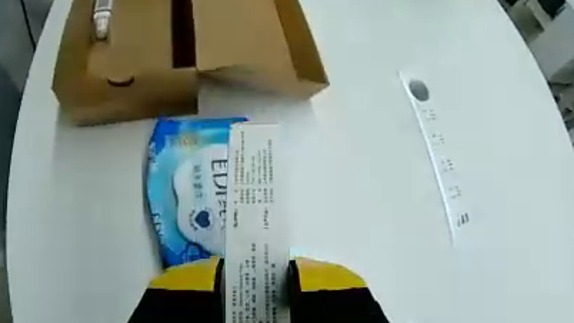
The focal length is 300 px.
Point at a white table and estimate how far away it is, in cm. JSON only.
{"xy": [370, 133], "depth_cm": 38.1}
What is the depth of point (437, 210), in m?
0.345
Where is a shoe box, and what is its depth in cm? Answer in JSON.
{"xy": [177, 17], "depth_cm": 41.8}
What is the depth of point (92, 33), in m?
0.376
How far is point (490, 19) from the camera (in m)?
0.606
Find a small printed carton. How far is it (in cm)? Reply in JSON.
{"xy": [256, 239], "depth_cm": 12.0}
